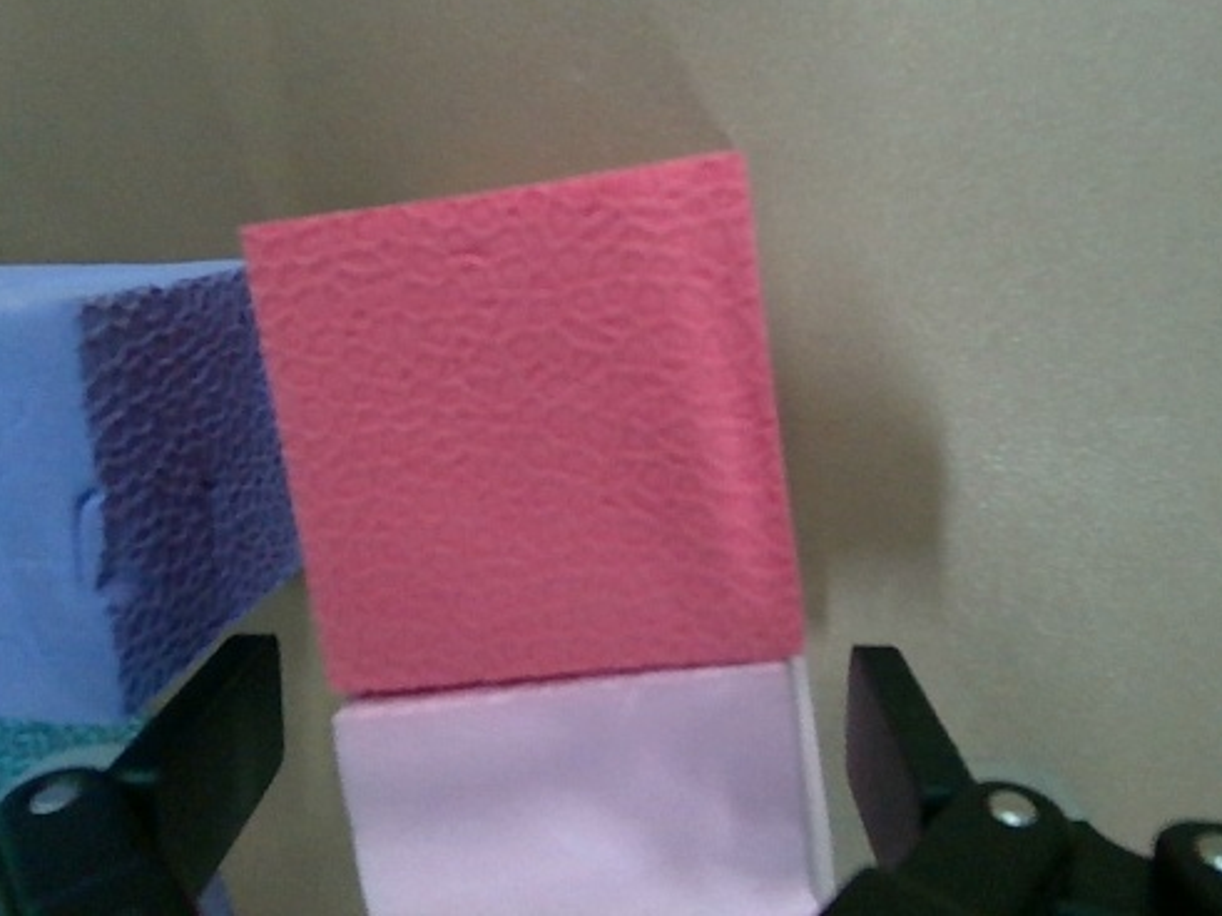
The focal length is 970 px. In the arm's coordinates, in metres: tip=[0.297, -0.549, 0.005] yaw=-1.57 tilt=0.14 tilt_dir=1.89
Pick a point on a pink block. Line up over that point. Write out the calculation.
Pink block: pixel (523, 394)
Spot straight below the gripper: (566, 694)
Offset right in the image ≈ 0.006 m, ignoring height (the point only appears left of the landing spot because of the viewpoint)
Offset up in the image ≈ 0.061 m
Image right, in the arm's axes = (cos(yaw), sin(yaw)) = (cos(-1.57), sin(-1.57)) = (0.001, -1.000)
Image up, in the arm's axes = (-sin(yaw), cos(yaw)) = (1.000, 0.001)
Move = offset right × image right + offset up × image up = 0.006 × (0.001, -1.000) + 0.061 × (1.000, 0.001) = (0.061, -0.006) m
Goal = tip + move = (0.297, -0.549) + (0.061, -0.006) = (0.358, -0.555) m
Length of the move = √(0.061² + (-0.006)²) = 0.061 m
Already lined up (within 0.02 m)? 0.061 ≥ 0.02, so no
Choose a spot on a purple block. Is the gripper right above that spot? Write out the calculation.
Purple block: pixel (58, 494)
Spot straight below the gripper: (566, 694)
Offset right in the image ≈ -0.055 m
Offset up in the image ≈ 0.047 m
Image right, in the arm's axes = (cos(yaw), sin(yaw)) = (cos(-1.57), sin(-1.57)) = (0.001, -1.000)
Image up, in the arm's axes = (-sin(yaw), cos(yaw)) = (1.000, 0.001)
Move = offset right × image right + offset up × image up = -0.055 × (0.001, -1.000) + 0.047 × (1.000, 0.001) = (0.047, 0.055) m
Goal = tip + move = (0.297, -0.549) + (0.047, 0.055) = (0.344, -0.494) m
Length of the move = √(0.047² + 0.055²) = 0.072 m
Lined up (within 0.02 m)? 0.072 ≥ 0.02, so no
